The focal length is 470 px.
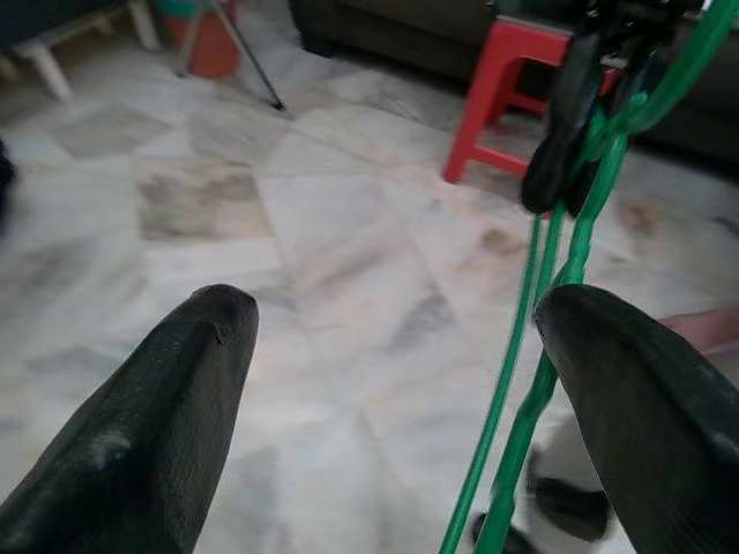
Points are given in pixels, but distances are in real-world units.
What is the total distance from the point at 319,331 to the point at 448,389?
11.39 inches

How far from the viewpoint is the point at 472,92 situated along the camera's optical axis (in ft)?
3.52

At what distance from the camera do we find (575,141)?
17.0 cm

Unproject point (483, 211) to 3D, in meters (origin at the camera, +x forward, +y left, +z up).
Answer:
(1.202, -0.282, 0.161)

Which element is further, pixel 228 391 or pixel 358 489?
pixel 358 489

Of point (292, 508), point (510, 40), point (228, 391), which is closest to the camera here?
point (228, 391)

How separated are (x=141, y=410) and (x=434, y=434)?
871 mm

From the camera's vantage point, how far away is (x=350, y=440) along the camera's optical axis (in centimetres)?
86.3

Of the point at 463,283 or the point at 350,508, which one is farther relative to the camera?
the point at 463,283

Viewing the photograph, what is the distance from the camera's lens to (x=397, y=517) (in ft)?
2.60

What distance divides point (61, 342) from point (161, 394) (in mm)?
1080

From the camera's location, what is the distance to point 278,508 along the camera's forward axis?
794mm

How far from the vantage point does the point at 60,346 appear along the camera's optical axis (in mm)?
939

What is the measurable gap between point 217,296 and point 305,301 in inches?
37.34

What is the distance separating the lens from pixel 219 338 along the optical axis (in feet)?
0.26

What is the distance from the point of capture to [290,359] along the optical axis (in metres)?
0.94

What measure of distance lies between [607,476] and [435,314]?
0.94 m

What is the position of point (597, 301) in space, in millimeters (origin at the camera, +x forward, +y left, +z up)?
(88, -42, -5)

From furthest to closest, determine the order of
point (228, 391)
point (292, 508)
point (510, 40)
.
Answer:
point (510, 40) → point (292, 508) → point (228, 391)

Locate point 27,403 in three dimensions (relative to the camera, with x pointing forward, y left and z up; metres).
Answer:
(0.873, 0.651, -0.243)

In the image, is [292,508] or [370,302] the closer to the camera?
[292,508]

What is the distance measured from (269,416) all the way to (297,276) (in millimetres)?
323

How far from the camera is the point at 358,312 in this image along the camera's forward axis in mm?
1014
